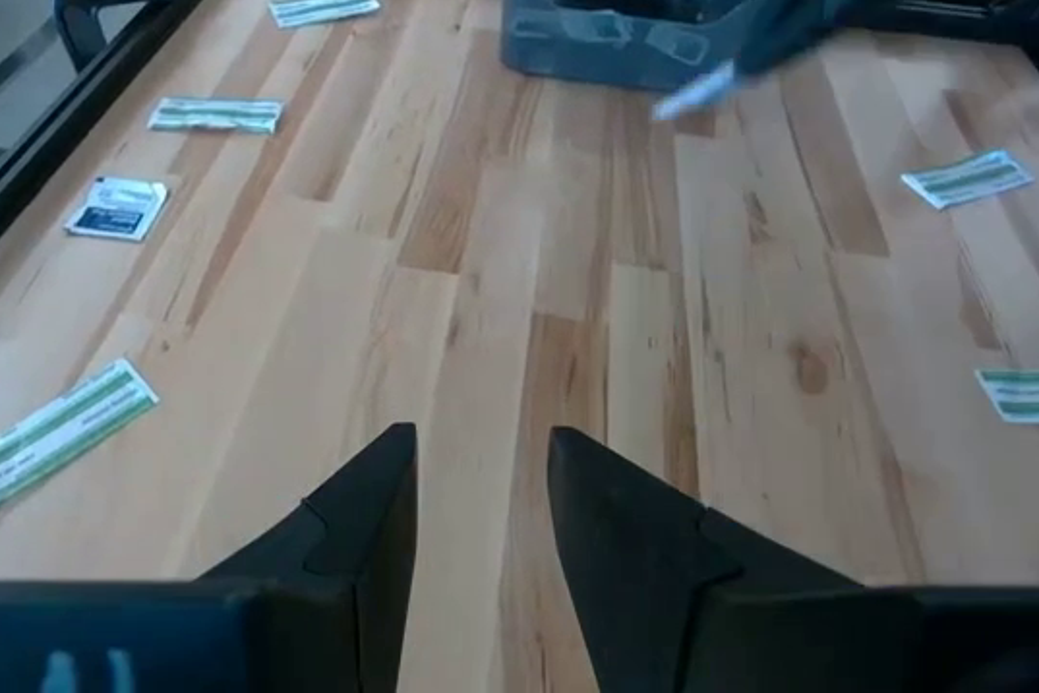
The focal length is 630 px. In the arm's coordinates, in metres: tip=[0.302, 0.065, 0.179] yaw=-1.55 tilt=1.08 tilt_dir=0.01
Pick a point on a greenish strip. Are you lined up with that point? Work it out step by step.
Greenish strip: pixel (115, 384)
Spot straight below the gripper: below the image
Gap right in the image: about -0.172 m
Gap up in the image: about 0.142 m
Image right, in the arm's axes = (cos(yaw), sin(yaw)) = (cos(-1.55), sin(-1.55)) = (0.021, -1.000)
Image up, in the arm's axes = (-sin(yaw), cos(yaw)) = (1.000, 0.021)
Move = gap right * image right + gap up * image up = -0.172 * (0.021, -1.000) + 0.142 * (1.000, 0.021) = (0.138, 0.175) m
Goal = tip + move = (0.302, 0.065) + (0.138, 0.175) = (0.440, 0.240) m
Distance to move = sqrt(0.138^2 + 0.175^2) = 0.223 m
Lined up (within 0.02 m)? 0.223 >= 0.02, so no
